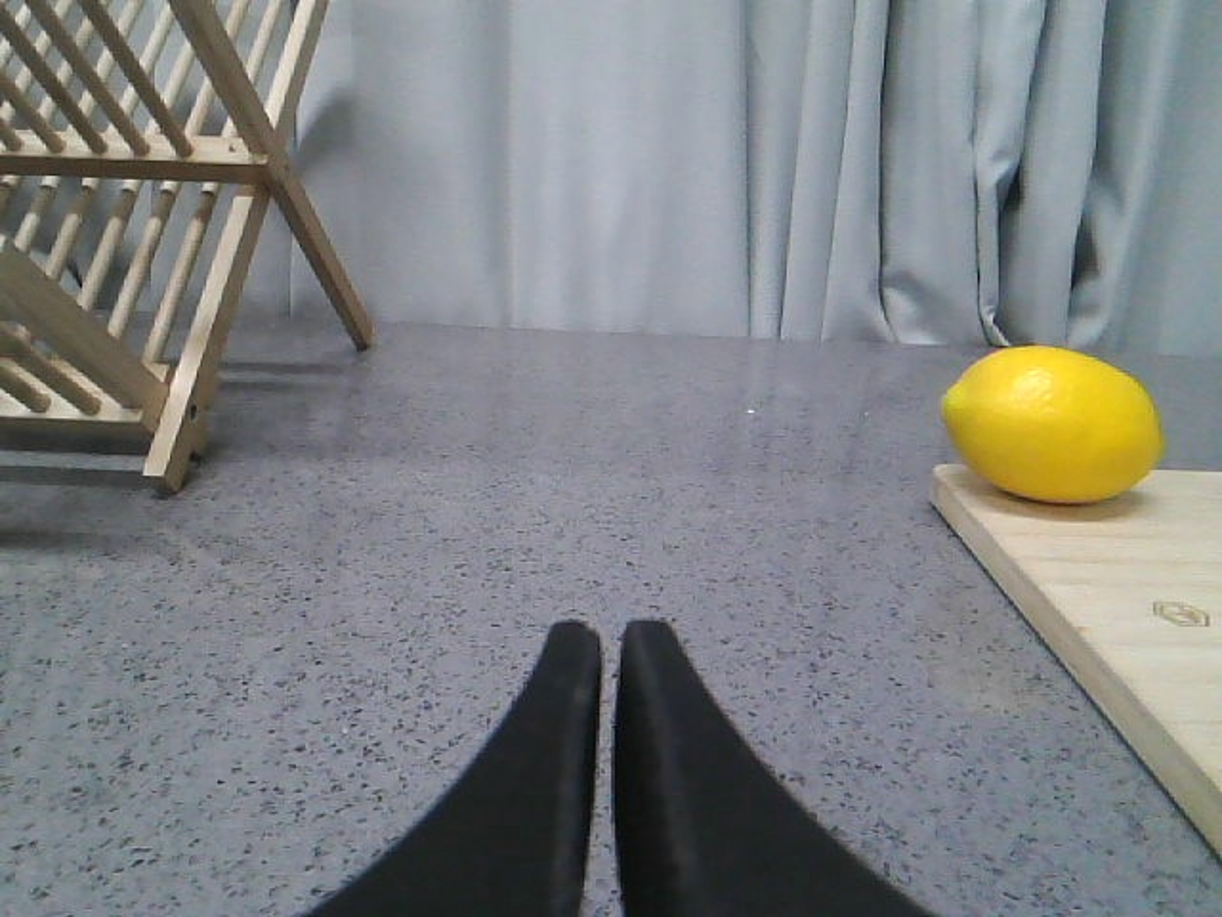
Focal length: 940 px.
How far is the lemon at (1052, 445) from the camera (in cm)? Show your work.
True size ≈ 6.4 cm
Edge pixels: (1052, 346), (1052, 501)
Apparent size = 501 - 346 = 155 px
Distance = focal length × true size / apparent size = 940 × 6.4 / 155 = 38.8 cm
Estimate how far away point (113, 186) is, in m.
0.536
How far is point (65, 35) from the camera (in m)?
0.423
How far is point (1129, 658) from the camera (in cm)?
29.4
